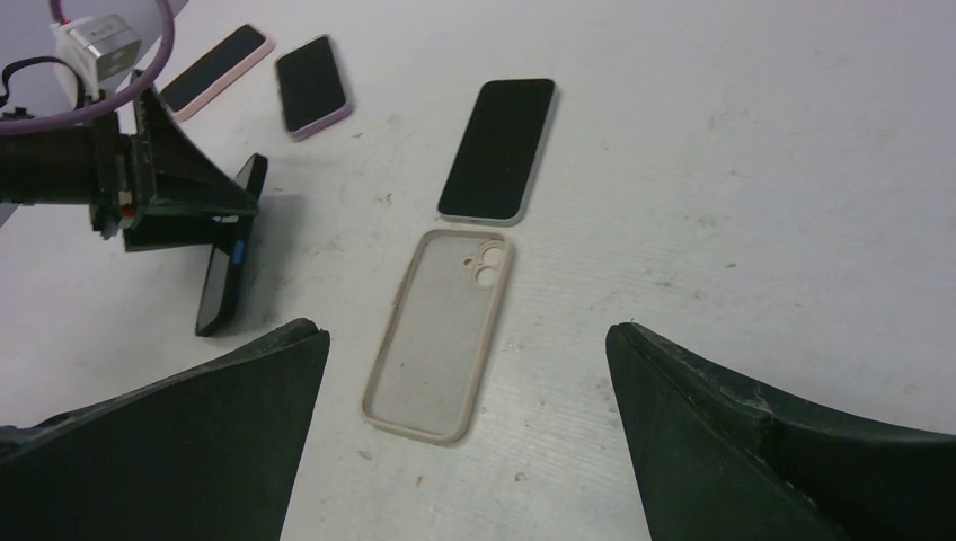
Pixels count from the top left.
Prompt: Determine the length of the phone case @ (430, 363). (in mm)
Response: 155 mm

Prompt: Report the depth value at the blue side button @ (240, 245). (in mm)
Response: 378 mm

